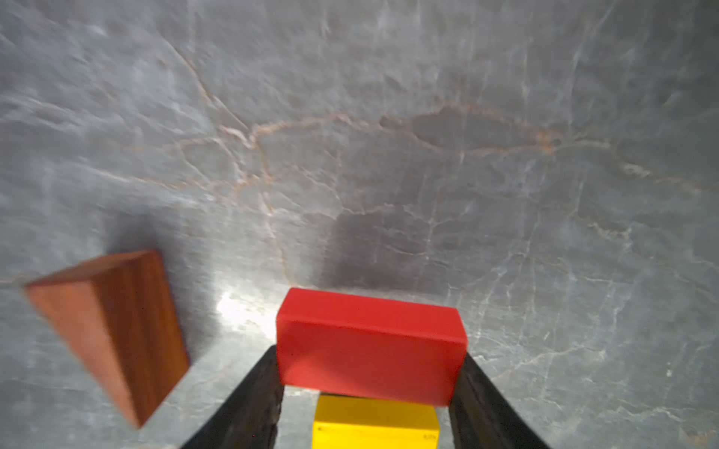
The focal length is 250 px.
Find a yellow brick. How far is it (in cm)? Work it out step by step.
Position in the image: (355, 423)
Endpoints: (314, 421), (437, 421)
Apparent size = 437 − 314 = 123 px
Physical size ≈ 5.7 cm
Depth = focal length × physical size / apparent size = 250 × 5.7 / 123 = 11.6 cm
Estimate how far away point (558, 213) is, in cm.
11.0
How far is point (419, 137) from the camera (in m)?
0.103
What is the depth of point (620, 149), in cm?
10.5
